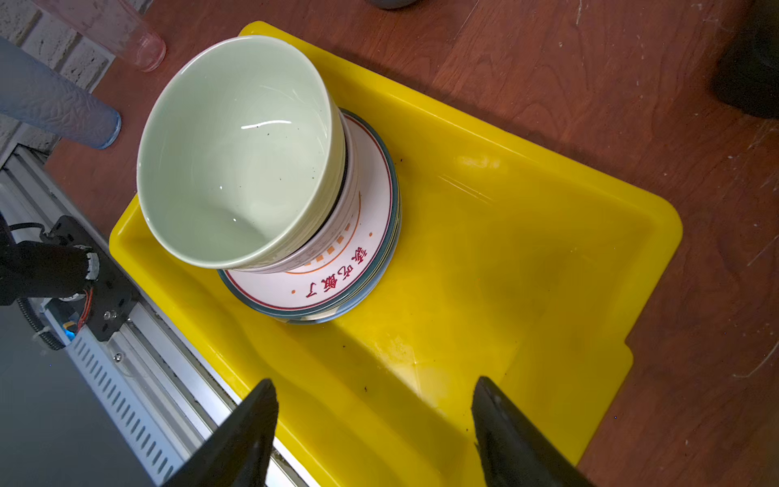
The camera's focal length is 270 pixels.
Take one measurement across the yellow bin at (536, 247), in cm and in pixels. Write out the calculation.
True size ≈ 24.3 cm
Edges: (300, 460), (455, 109)
Size in pixels = √((455 − 300)² + (460 − 109)²) = 384 px
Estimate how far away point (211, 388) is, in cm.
30.7
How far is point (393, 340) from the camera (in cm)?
26.2
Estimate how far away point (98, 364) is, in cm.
34.5
